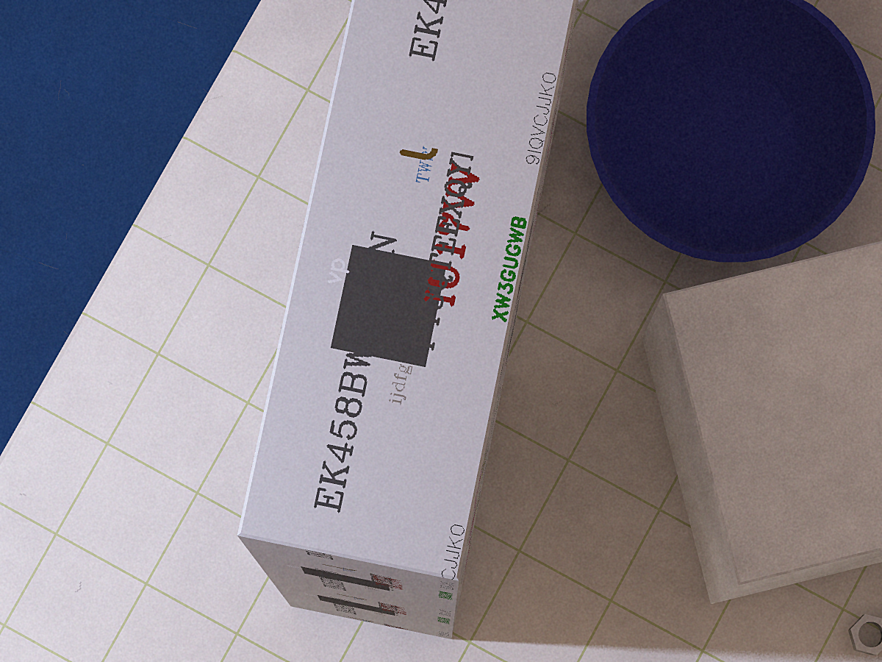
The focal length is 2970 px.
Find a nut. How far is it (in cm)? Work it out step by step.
Location: (855, 637)
Endpoints: (865, 614), (865, 652)
Size in the image = 652 - 614 = 38 px
Real size ≈ 1.3 cm
Distance from the camera = focal length * real size / size in the image = 2970 * 1.3 / 38 = 101.6 cm
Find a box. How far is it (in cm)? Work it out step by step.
Location: (405, 306)
Endpoints: (293, 275), (515, 319)
Size in the image = sqrt((515 - 293)^2 + (319 - 275)^2) = 226 px
Real size ≈ 5.8 cm
Distance from the camera = focal length * real size / size in the image = 2970 * 5.8 / 226 = 76.2 cm
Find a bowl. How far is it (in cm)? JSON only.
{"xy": [730, 125], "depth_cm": 106.9}
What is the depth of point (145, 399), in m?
1.057
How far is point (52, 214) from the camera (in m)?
1.873
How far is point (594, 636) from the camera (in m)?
1.044
